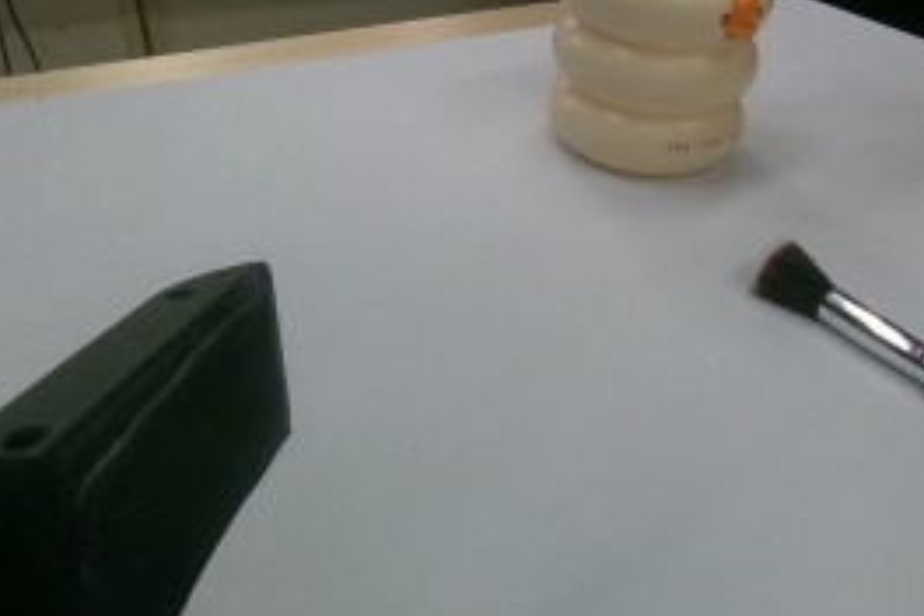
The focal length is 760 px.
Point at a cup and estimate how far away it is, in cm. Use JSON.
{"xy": [666, 8], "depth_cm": 32.2}
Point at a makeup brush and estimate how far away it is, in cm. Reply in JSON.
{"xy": [796, 285], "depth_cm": 28.8}
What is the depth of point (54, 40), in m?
1.31
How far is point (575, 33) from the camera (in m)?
0.35
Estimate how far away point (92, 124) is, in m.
0.36
